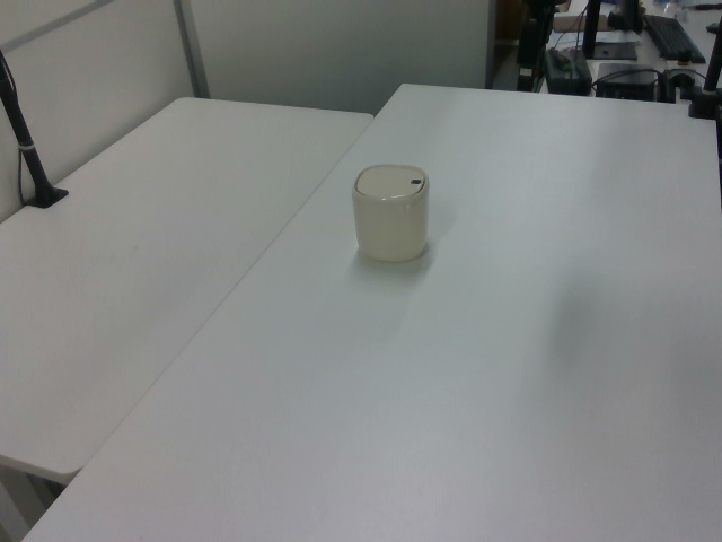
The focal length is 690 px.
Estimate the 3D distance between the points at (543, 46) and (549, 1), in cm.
5.8
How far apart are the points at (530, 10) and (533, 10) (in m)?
0.003
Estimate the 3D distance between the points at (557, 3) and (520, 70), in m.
0.096
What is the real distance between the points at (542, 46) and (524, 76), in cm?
4.4
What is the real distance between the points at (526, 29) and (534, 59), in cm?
4.0
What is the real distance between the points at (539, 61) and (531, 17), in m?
0.118
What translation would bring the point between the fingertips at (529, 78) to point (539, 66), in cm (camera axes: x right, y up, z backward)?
2.2, 2.6, -2.7
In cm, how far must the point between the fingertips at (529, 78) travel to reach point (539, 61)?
4.5
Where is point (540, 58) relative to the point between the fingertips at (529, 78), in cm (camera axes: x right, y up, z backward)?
2.2, 3.6, -2.0
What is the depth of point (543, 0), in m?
0.912
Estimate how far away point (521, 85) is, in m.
0.967
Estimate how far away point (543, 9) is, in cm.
91.9
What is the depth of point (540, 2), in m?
0.914
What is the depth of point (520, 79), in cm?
96.3
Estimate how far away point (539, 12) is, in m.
0.921
